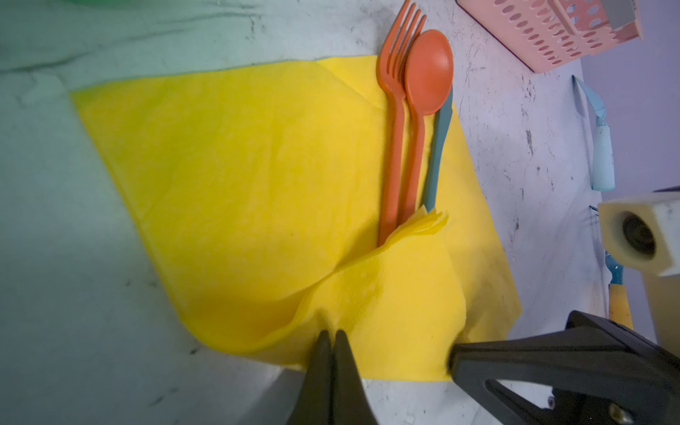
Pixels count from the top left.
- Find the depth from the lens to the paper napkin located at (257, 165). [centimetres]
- approximately 8.8 cm
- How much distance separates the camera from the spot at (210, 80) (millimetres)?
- approximately 85 mm
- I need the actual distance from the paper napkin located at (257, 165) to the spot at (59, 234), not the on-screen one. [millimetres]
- approximately 54 mm
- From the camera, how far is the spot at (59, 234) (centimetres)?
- approximately 6.2 cm
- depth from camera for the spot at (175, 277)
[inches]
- approximately 2.9 in
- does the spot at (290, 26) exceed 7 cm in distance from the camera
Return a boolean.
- true
